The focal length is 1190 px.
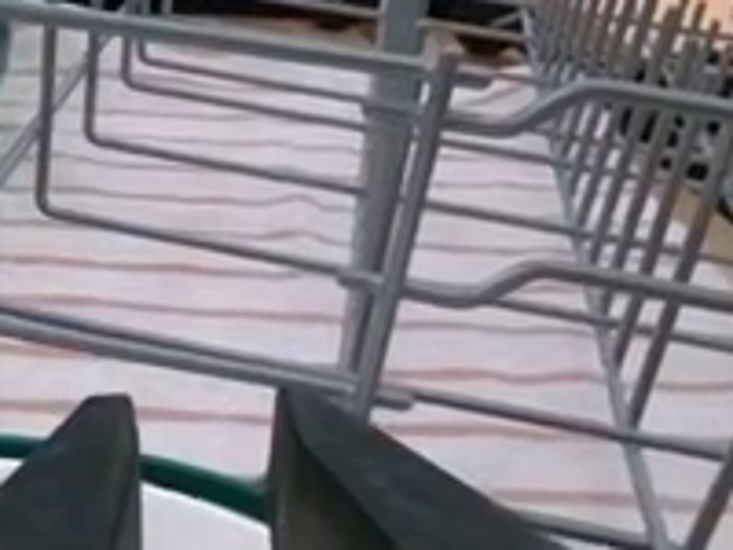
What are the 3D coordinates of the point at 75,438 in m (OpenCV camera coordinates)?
(-0.023, 0.013, 0.093)

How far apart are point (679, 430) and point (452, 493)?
1.232 ft

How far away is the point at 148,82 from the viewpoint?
2.101ft

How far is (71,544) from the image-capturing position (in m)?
0.07

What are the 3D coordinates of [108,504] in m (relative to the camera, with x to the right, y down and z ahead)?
(-0.018, 0.016, 0.082)

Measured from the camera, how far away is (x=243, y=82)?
2.114 feet

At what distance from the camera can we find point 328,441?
9.6 cm

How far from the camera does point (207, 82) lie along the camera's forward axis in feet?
2.16

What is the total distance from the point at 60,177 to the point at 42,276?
0.300 ft

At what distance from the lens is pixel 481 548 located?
7.8 cm

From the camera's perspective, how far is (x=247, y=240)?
1.670 feet

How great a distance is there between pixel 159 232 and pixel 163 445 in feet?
0.42

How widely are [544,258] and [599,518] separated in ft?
0.56

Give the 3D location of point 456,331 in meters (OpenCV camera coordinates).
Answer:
(0.031, 0.022, 0.474)

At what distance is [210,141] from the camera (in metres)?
0.59

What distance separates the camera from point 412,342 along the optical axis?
0.46 m

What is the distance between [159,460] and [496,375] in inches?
7.99
